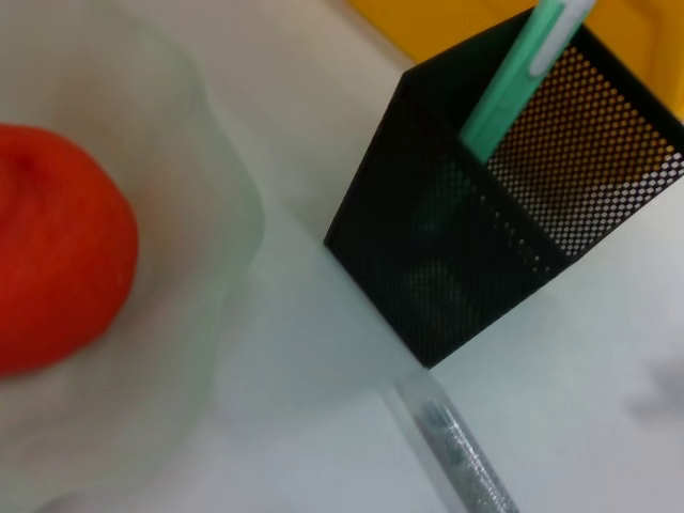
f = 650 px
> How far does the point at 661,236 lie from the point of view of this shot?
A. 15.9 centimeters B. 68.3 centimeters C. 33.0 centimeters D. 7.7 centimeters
C
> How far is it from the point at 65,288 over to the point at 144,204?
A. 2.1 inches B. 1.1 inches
A
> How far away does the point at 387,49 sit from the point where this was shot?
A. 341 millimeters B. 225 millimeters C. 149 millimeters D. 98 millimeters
A
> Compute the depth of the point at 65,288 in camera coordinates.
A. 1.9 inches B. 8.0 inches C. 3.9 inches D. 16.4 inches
B
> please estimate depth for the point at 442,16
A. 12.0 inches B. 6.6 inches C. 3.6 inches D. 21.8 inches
A
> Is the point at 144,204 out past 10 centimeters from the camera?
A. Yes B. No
A
